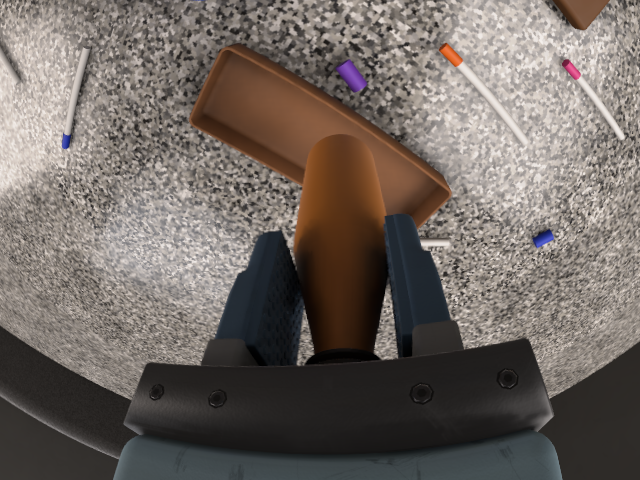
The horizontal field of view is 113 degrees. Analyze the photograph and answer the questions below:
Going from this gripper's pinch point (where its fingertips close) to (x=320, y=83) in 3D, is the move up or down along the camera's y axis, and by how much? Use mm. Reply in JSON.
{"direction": "up", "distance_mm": 155}

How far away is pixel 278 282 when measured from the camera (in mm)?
110

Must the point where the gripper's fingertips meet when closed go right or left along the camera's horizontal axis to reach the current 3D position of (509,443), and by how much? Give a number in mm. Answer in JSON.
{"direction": "right", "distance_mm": 25}

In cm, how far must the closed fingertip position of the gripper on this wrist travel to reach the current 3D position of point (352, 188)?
3.3

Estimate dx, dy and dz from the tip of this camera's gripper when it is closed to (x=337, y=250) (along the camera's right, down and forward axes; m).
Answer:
(-0.002, -0.004, -0.014)

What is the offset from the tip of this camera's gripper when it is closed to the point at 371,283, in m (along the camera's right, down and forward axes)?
(0.010, 0.007, -0.019)

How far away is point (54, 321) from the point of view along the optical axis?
2.048 ft

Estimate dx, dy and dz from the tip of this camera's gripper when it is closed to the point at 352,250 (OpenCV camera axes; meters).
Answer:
(0.003, -0.004, -0.014)

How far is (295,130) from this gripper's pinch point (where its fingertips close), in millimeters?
217

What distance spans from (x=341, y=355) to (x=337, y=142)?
130 millimetres

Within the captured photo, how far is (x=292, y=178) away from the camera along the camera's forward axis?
1.019 feet

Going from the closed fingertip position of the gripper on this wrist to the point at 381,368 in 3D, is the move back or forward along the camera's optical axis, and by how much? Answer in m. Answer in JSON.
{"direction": "back", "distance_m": 0.069}

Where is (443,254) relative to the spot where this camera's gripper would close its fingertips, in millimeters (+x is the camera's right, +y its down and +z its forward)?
(155, 11, 278)

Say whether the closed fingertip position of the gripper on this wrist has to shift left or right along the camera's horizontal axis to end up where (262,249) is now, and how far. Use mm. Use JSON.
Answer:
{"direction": "left", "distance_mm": 29}

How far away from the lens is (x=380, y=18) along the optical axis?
9.33 inches

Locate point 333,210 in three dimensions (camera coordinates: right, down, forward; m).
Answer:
(0.005, -0.012, 0.130)

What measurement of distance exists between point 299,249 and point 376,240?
1.22 inches

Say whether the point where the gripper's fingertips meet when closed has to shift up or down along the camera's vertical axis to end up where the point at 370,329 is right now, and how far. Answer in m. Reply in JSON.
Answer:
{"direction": "down", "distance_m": 0.021}

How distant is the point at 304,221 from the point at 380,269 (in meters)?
0.04

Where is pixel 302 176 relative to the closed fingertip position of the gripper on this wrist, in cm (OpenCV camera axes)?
(-2.6, -7.2, 19.3)
